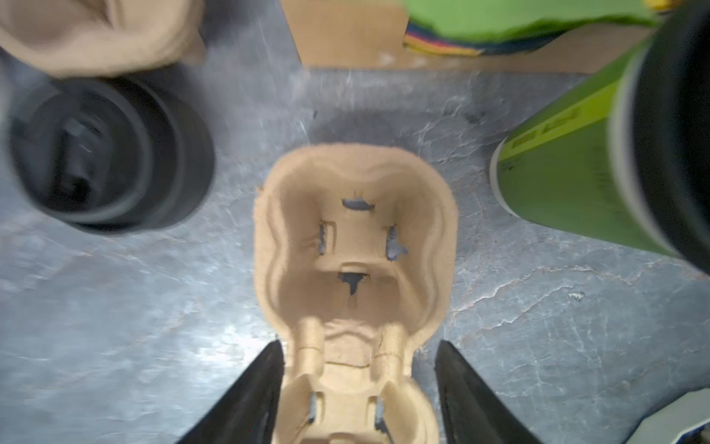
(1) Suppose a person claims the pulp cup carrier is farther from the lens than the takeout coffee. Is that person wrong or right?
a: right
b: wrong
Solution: a
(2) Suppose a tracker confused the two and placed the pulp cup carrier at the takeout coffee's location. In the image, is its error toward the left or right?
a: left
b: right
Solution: b
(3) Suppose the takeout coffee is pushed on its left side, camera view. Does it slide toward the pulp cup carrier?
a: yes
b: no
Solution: b
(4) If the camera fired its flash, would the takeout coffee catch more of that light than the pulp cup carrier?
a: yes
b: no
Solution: a
